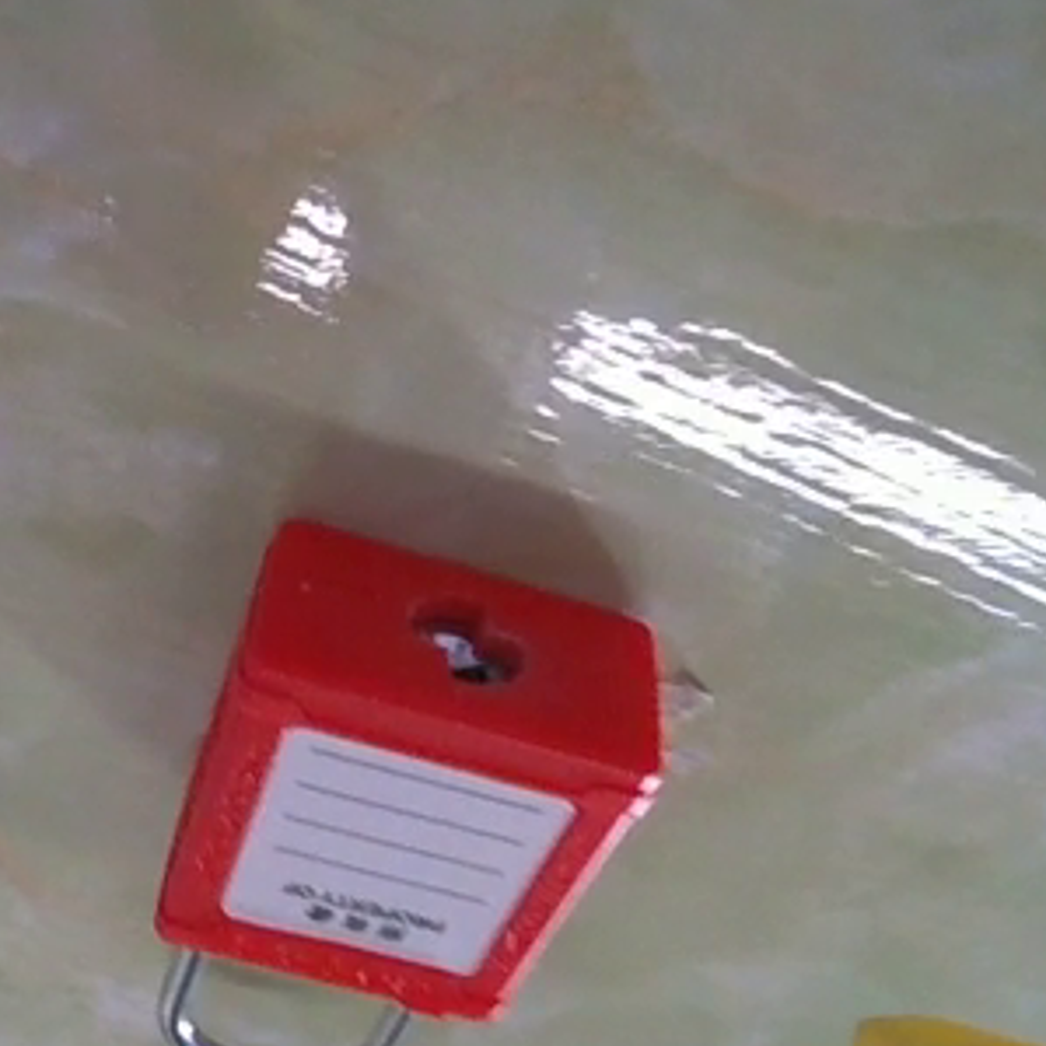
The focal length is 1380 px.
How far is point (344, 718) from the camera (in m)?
0.12
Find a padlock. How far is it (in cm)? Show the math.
Location: (435, 739)
Opposite edges: (195, 779), (577, 893)
Size in the image = sqrt((577 - 195)^2 + (893 - 779)^2) = 399 px
True size: about 3.8 cm
Depth = focal length * true size / size in the image = 1380 * 3.8 / 399 = 13.1 cm
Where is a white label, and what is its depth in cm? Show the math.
Location: (397, 855)
Opposite edges: (252, 818), (522, 891)
Size in the image = sqrt((522 - 252)^2 + (891 - 818)^2) = 280 px
True size: about 2.7 cm
Depth = focal length * true size / size in the image = 1380 * 2.7 / 280 = 13.3 cm
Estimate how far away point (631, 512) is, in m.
0.13
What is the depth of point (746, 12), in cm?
9.6
